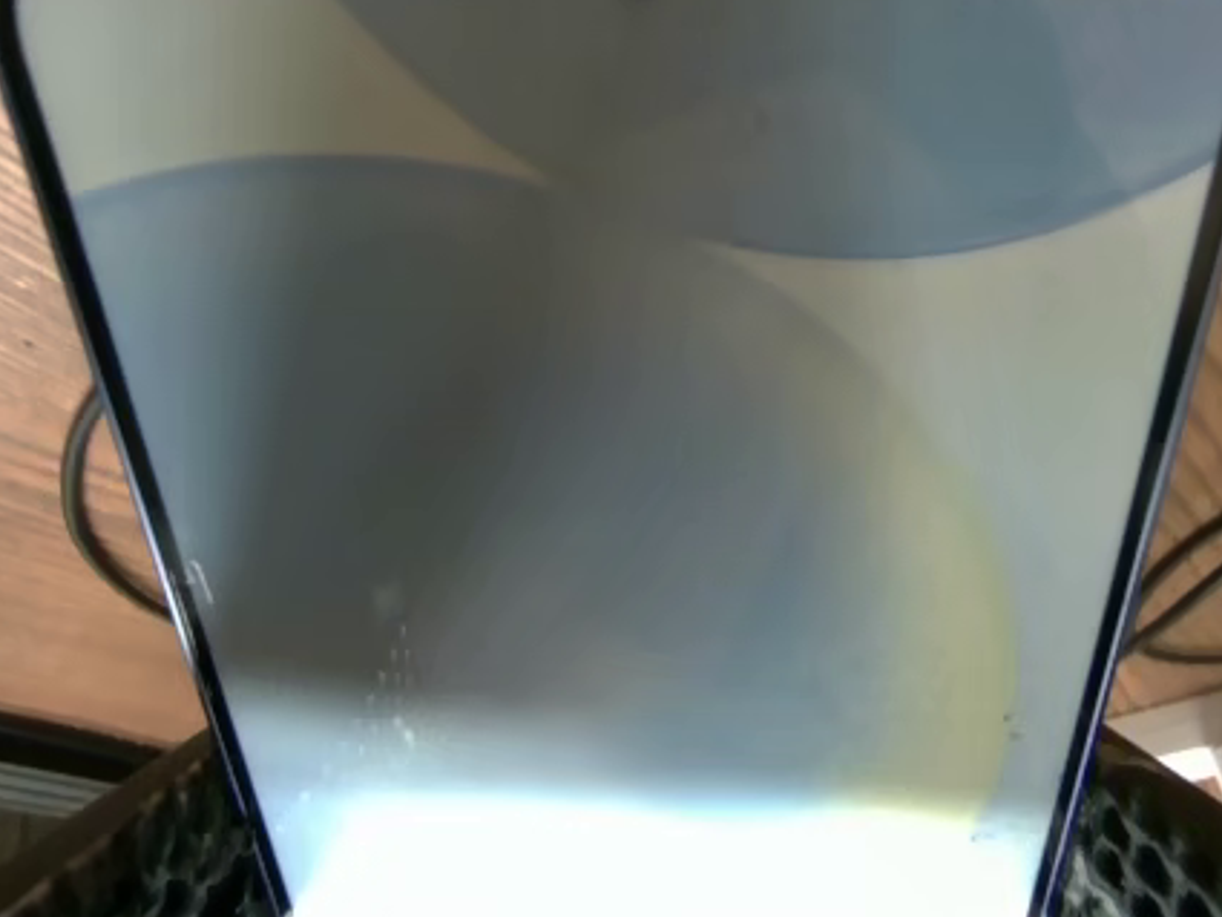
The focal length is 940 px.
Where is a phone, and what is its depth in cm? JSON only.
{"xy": [639, 245], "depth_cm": 5.9}
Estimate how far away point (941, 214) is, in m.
0.06
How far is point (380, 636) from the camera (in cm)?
7.3
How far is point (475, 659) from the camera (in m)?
0.07
